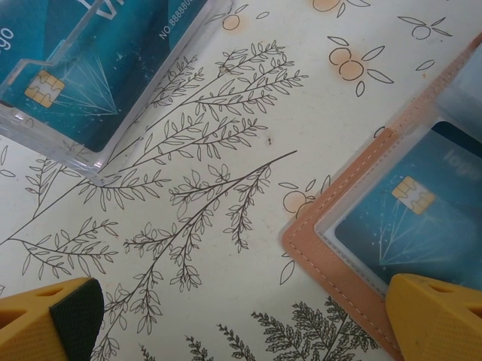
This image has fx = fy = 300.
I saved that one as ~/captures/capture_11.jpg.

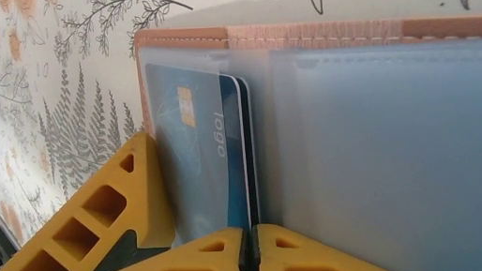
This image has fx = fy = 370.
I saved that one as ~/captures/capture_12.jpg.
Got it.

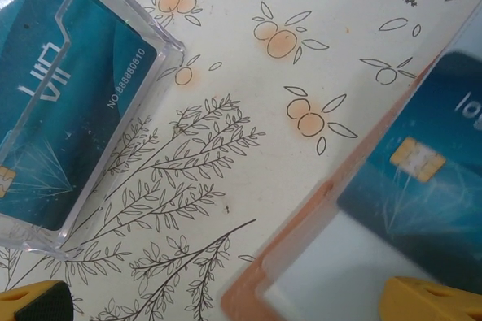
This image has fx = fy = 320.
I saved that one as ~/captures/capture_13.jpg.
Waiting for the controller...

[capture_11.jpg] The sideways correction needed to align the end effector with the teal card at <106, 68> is 5.4 cm to the left.
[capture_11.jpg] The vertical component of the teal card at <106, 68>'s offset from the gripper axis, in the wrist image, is 6.2 cm up.
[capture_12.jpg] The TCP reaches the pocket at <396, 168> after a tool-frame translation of 2.7 cm to the right, 3.2 cm up and 1.3 cm back.
